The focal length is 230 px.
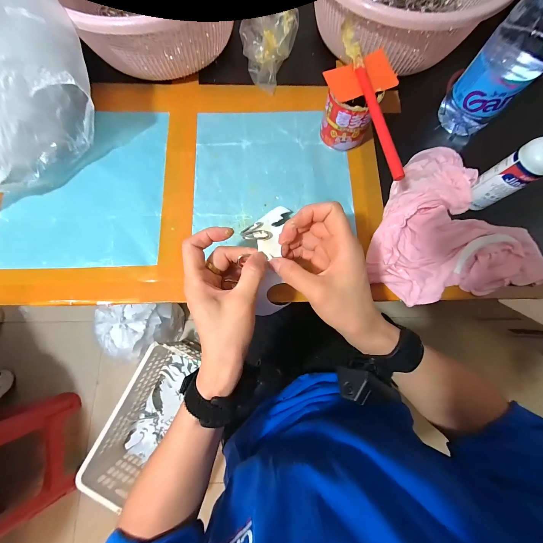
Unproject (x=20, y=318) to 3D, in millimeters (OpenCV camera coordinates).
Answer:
(-1129, 211, 1047)

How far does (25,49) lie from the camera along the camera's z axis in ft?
0.786

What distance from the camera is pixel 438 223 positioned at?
0.296m

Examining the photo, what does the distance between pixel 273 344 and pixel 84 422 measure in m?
0.993

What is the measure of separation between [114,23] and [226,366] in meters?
0.442

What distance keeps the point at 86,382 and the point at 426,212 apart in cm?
126.2

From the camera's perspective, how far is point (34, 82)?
9.73 inches

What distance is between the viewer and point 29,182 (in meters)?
0.298

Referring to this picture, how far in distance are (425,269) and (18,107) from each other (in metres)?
0.508

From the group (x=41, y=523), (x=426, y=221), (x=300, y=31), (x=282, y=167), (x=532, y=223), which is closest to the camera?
(x=426, y=221)

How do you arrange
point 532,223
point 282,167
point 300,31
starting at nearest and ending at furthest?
1. point 282,167
2. point 300,31
3. point 532,223

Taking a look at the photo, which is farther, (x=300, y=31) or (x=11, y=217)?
(x=300, y=31)

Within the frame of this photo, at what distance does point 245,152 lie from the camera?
34.1 centimetres

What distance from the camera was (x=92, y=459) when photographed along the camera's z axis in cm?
69.9

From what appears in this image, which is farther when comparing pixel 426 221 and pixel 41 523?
pixel 41 523

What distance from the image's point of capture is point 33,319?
0.980 m

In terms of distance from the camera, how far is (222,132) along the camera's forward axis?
350 mm

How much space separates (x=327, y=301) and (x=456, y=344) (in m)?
1.141

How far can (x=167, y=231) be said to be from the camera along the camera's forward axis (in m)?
0.313

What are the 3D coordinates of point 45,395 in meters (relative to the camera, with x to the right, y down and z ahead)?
(-1.000, 0.547, 1.030)

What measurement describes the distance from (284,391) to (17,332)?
131.6 centimetres

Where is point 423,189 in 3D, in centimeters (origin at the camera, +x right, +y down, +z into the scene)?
(19.3, -10.5, 29.5)

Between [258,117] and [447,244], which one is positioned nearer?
[447,244]
